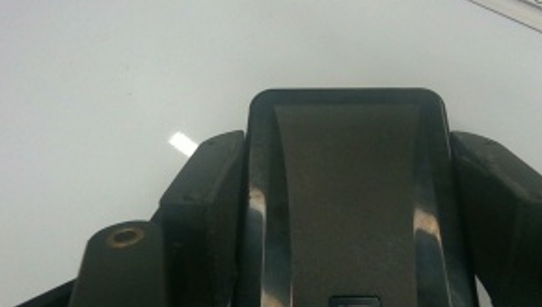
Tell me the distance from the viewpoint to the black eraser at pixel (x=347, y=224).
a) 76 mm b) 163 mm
a
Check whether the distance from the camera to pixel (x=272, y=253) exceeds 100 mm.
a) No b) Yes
a
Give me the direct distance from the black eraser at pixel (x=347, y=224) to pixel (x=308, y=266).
11 mm.
